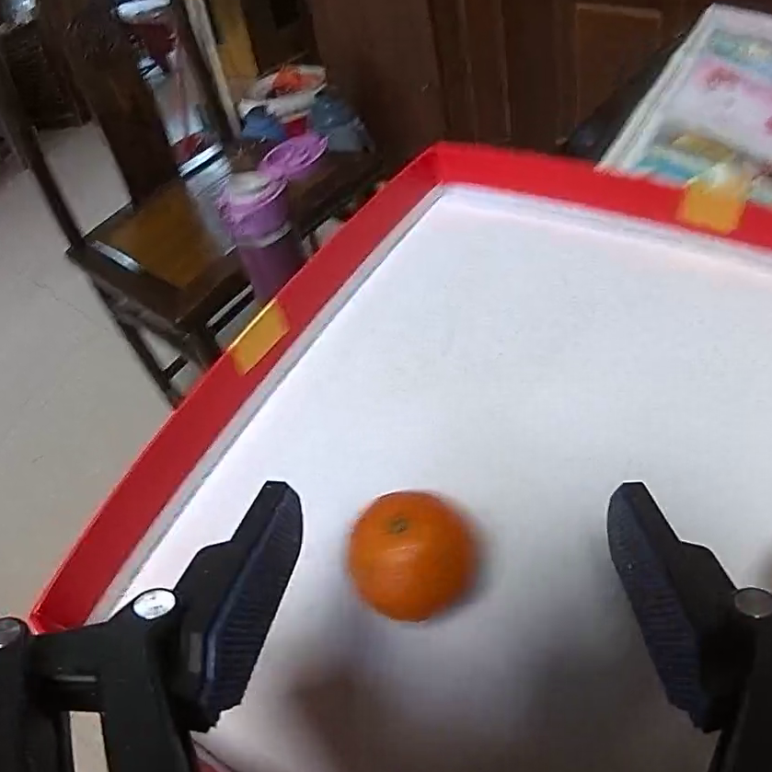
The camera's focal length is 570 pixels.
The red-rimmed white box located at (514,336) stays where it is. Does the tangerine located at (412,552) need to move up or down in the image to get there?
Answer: Up.
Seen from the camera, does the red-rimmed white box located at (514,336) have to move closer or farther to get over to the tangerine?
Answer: Closer.
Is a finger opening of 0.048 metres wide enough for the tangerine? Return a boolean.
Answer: True
